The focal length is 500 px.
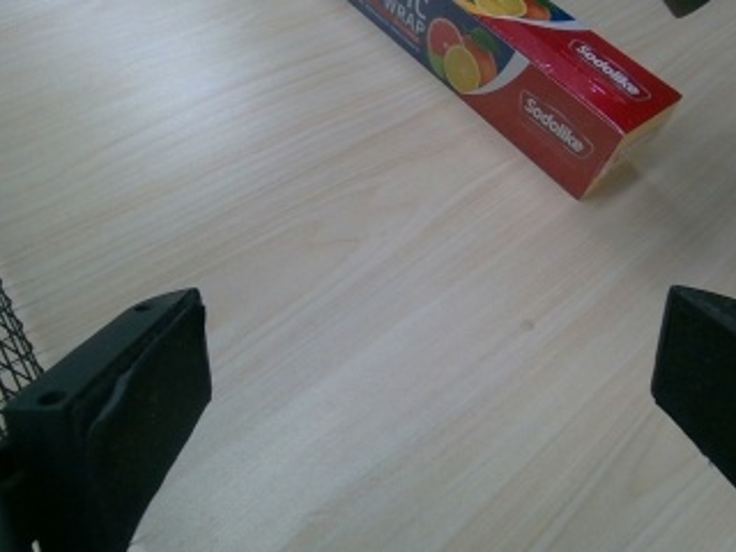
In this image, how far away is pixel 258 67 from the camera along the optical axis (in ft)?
1.037

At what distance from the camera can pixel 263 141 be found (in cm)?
28.6

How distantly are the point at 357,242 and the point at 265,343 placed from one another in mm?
69

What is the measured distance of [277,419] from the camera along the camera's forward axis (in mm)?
209

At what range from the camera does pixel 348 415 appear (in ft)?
0.693

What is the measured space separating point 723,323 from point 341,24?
333 millimetres

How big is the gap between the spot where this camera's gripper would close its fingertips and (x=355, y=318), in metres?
0.122

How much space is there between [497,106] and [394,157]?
0.070m

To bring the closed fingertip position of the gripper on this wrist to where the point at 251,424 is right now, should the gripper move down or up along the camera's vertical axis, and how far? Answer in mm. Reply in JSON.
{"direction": "down", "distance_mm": 54}

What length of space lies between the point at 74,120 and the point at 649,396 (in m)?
0.331

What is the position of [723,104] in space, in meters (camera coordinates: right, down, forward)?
(0.243, -0.117, 0.331)

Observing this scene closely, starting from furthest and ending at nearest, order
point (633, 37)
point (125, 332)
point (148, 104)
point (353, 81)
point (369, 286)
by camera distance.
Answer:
point (633, 37) → point (353, 81) → point (148, 104) → point (369, 286) → point (125, 332)

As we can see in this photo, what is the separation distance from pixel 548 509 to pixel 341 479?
0.274 ft

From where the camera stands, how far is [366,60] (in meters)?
0.327

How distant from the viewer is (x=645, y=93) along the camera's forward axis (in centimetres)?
25.3

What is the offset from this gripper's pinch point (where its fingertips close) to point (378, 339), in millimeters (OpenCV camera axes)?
(-8, 21, 116)

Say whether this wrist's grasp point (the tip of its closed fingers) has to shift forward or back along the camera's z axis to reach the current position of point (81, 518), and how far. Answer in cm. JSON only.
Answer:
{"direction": "back", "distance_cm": 5.3}

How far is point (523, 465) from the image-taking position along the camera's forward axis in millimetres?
204

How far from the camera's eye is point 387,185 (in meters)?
0.276

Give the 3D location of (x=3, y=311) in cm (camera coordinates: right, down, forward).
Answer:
(-16.0, 1.6, 22.3)

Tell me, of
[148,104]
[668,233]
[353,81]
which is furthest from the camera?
[353,81]

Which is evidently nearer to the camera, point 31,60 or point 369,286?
point 369,286

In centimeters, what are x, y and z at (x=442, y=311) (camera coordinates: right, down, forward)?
(3.6, 1.7, 23.8)

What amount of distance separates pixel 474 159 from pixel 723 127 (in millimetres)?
176

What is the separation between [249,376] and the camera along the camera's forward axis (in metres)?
0.217

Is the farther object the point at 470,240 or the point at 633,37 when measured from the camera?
the point at 633,37

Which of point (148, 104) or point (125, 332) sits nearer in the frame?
point (125, 332)
